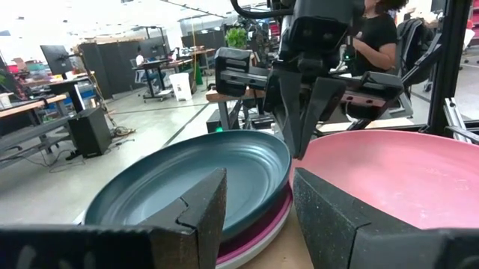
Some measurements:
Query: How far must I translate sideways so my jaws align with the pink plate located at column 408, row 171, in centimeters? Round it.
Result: 16 centimetres right or so.
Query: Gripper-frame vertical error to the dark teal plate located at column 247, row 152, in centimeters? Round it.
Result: Go 6 centimetres down.
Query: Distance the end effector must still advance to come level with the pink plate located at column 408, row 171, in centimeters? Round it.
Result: 12 centimetres forward.
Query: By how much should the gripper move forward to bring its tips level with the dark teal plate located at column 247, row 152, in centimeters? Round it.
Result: Approx. 18 centimetres.
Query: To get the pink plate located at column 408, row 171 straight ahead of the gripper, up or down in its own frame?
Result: It's down.
